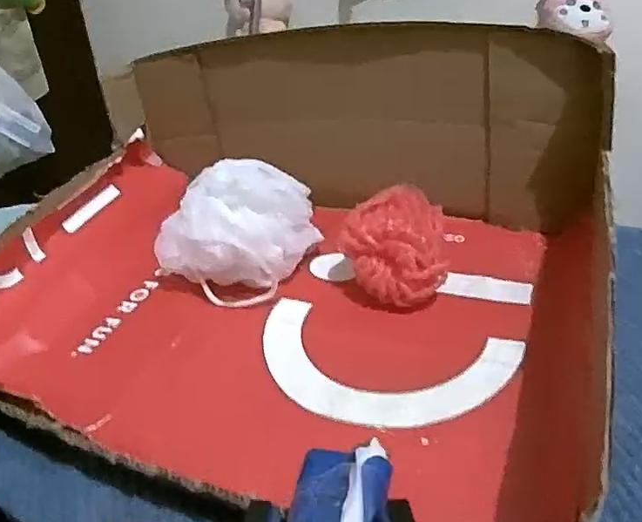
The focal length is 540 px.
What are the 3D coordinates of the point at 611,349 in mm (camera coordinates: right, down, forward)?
(88, 23, 143)

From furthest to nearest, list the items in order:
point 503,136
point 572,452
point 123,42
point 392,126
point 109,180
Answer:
point 123,42 → point 109,180 → point 392,126 → point 503,136 → point 572,452

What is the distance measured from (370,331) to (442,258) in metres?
0.06

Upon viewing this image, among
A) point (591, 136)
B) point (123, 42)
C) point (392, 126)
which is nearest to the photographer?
point (591, 136)

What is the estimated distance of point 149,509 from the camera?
0.653ft

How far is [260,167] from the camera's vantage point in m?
0.32

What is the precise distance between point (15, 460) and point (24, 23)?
4.918ft

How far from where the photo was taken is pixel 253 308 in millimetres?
305

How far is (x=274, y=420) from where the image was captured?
231 millimetres

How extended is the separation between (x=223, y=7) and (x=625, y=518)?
147.4 centimetres

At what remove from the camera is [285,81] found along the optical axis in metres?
0.37

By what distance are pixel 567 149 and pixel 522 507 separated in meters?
0.23

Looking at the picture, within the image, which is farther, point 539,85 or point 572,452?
point 539,85

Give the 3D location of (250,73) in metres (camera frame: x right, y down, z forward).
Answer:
(-0.051, -0.141, 0.377)

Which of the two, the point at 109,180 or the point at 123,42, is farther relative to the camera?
the point at 123,42

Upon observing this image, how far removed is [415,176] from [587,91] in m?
0.13

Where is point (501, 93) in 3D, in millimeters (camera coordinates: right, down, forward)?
(109, -108, 310)

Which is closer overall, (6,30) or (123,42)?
(6,30)

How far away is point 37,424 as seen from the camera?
0.20 meters

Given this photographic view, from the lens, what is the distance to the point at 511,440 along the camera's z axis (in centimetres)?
20.3

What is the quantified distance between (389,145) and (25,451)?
29.6cm

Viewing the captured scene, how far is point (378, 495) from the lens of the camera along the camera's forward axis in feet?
0.40

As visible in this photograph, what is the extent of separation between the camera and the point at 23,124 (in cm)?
121.5
